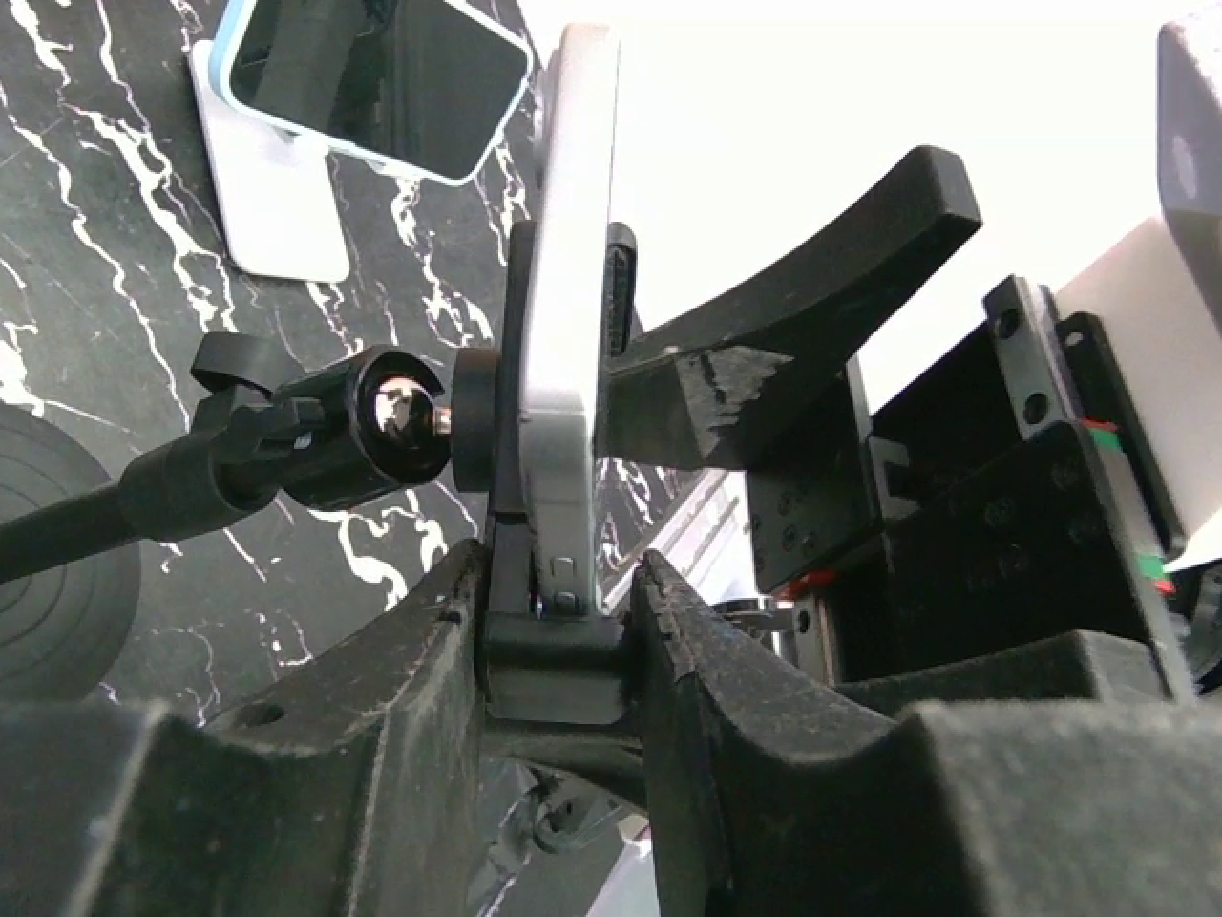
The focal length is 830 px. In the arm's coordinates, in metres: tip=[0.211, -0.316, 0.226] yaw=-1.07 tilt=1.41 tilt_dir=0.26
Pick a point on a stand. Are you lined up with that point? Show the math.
Stand: pixel (270, 167)
Where the gripper would land, going straight down: (31, 667)
Offset right in the image ≈ 0.050 m
Offset up in the image ≈ 0.239 m
Image right, in the arm's axes = (cos(yaw), sin(yaw)) = (cos(-1.07), sin(-1.07)) = (0.480, -0.877)
Image up, in the arm's axes = (-sin(yaw), cos(yaw)) = (0.877, 0.480)
Move = offset right × image right + offset up × image up = 0.050 × (0.480, -0.877) + 0.239 × (0.877, 0.480) = (0.234, 0.071) m
Goal = tip + move = (0.211, -0.316) + (0.234, 0.071) = (0.445, -0.245) m
Length of the move = √(0.234² + 0.071²) = 0.245 m
Lined up (within 0.02 m)? 0.245 ≥ 0.02, so no
